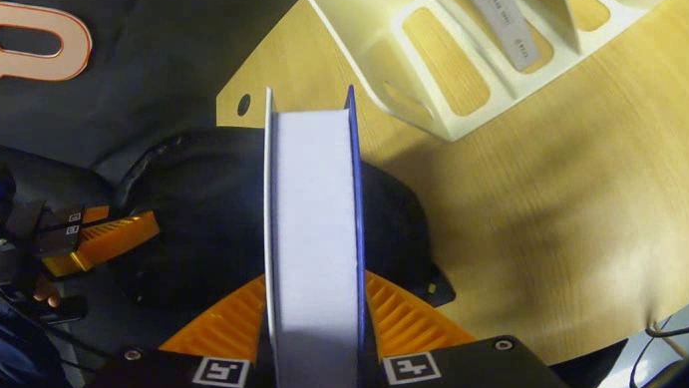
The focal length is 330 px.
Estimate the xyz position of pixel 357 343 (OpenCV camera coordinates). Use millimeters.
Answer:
(6, 64, 109)

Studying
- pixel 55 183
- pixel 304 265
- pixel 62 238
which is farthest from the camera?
pixel 55 183

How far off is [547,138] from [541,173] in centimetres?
3.4

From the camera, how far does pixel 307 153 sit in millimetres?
123

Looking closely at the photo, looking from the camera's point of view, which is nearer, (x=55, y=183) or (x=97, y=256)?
(x=97, y=256)

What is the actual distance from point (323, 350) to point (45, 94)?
88.5 cm

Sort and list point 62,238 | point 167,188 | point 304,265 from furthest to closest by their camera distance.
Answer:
1. point 167,188
2. point 62,238
3. point 304,265

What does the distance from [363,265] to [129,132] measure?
0.939 m

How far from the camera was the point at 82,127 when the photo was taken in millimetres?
666

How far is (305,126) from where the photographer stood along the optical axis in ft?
0.407

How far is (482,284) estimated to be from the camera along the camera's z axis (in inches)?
10.74

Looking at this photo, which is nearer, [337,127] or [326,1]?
[337,127]

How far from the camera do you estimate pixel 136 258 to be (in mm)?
239

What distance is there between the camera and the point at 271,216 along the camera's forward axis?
11.9 cm

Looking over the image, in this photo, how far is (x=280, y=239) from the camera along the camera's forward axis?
11.8 cm

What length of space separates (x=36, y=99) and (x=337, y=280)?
903 mm

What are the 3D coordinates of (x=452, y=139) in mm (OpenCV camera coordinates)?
(109, -58, 306)

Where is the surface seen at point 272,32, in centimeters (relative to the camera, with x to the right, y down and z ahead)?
(-15.3, -40.2, 61.6)

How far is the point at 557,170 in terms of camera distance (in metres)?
0.231

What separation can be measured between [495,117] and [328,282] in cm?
24.7

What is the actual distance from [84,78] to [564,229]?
2.959 ft

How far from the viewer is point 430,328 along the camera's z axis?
3.99 inches

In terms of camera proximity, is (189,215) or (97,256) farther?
(189,215)
